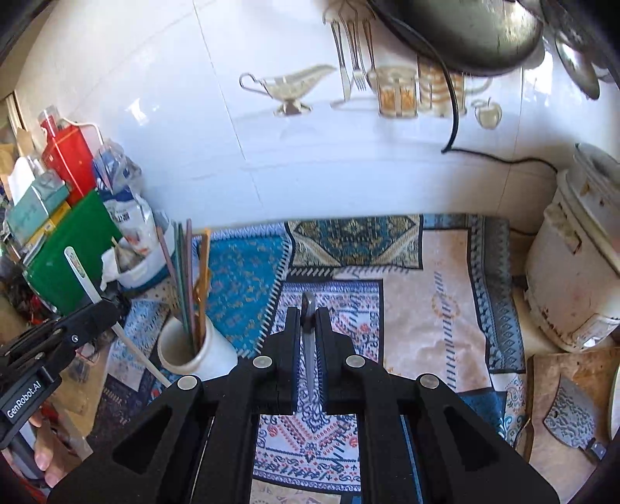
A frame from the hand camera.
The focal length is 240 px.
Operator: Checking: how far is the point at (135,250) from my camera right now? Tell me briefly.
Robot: 41 centimeters or so.
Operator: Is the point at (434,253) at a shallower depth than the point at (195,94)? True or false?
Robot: False
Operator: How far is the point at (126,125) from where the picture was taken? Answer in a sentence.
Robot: I'd say 33 centimeters.
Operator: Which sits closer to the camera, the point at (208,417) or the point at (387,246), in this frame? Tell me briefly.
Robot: The point at (208,417).
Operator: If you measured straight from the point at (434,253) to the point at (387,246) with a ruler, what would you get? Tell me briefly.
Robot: About 9 centimeters, straight-line.
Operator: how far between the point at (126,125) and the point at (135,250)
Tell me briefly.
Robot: About 26 centimeters.
